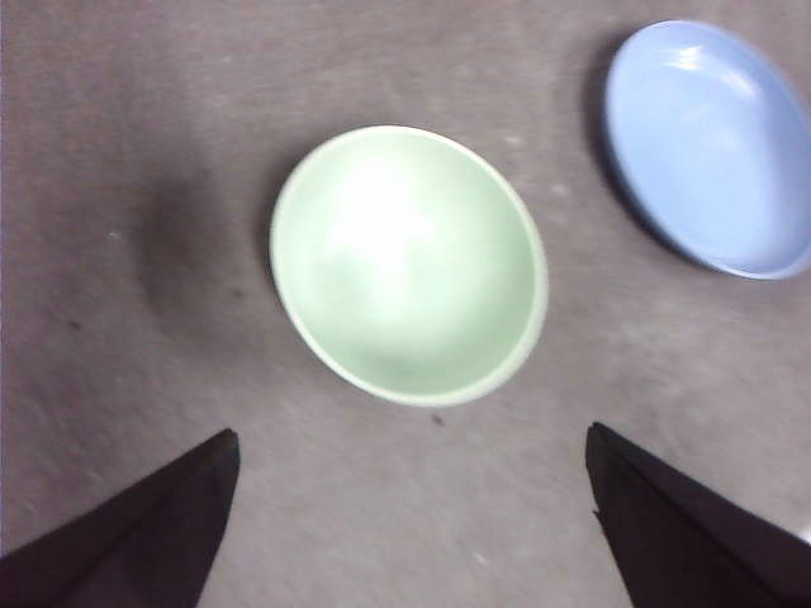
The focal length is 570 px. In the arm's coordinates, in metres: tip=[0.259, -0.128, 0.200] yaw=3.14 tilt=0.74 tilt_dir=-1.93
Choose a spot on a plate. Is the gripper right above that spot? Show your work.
Plate: pixel (716, 146)
Going straight down, the gripper lands at: (309, 478)
Error right in the picture ~ 0.294 m
Error up in the picture ~ 0.242 m
Picture right, in the arm's axes = (cos(yaw), sin(yaw)) = (cos(3.14), sin(3.14)) = (-1.000, 0.002)
Picture up, in the arm's axes = (-sin(yaw), cos(yaw)) = (-0.002, -1.000)
Move = error right * picture right + error up * picture up = 0.294 * (-1.000, 0.002) + 0.242 * (-0.002, -1.000) = (-0.294, -0.241) m
Target = tip + move = (0.259, -0.128) + (-0.294, -0.241) = (-0.035, -0.369) m
Distance to move = sqrt((-0.294)**2 + (-0.241)**2) = 0.380 m
Lined up (within 0.02 m)? 0.380 >= 0.02, so no
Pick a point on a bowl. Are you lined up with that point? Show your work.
Bowl: pixel (409, 264)
Going straight down, the gripper lands at: (309, 478)
Error right in the picture ~ 0.049 m
Error up in the picture ~ 0.116 m
Picture right, in the arm's axes = (cos(yaw), sin(yaw)) = (cos(3.14), sin(3.14)) = (-1.000, 0.002)
Picture up, in the arm's axes = (-sin(yaw), cos(yaw)) = (-0.002, -1.000)
Move = error right * picture right + error up * picture up = 0.049 * (-1.000, 0.002) + 0.116 * (-0.002, -1.000) = (-0.049, -0.116) m
Target = tip + move = (0.259, -0.128) + (-0.049, -0.116) = (0.210, -0.244) m
Distance to move = sqrt((-0.049)**2 + (-0.116)**2) = 0.126 m
Lined up (within 0.02 m)? 0.126 >= 0.02, so no
